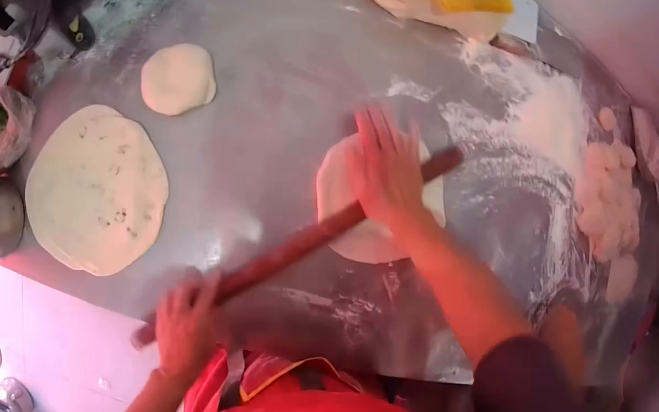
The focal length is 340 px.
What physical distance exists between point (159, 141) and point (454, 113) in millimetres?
442

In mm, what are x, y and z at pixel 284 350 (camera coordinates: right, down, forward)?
(-68, 221, 486)

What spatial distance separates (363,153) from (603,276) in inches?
26.98

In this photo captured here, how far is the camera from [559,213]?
1.869 ft

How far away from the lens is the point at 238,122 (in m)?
0.433

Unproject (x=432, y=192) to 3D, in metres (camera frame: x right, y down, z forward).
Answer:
(0.156, -0.022, 0.501)

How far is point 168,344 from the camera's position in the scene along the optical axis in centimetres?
35.2

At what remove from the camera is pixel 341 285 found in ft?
1.574

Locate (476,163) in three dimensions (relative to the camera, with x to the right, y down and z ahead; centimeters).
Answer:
(24.1, -7.3, 51.8)

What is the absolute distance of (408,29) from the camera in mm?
487

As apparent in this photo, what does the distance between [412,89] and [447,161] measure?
121mm

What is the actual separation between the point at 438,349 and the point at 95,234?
576 mm

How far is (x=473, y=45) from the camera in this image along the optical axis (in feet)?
1.678

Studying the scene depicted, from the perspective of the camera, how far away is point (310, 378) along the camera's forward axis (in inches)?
16.91

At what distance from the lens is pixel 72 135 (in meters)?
0.380

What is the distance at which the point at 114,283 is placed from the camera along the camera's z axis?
0.400 m
